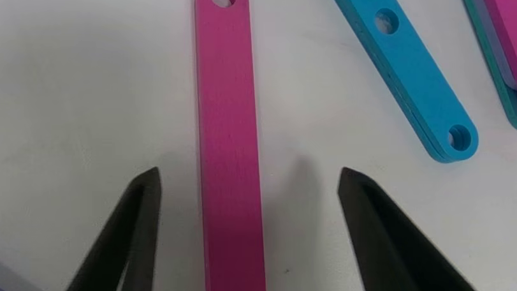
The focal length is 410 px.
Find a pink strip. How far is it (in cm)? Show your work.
Position in the image: (228, 138)
Endpoints: (201, 173), (258, 170)
Size in pixels = √((258 - 201)² + (173 - 170)²) = 57 px
True size ≈ 1.9 cm
Depth = focal length × true size / size in pixels = 410 × 1.9 / 57 = 13.7 cm
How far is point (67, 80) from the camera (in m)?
0.131
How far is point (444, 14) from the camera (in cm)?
17.1
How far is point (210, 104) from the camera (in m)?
0.135
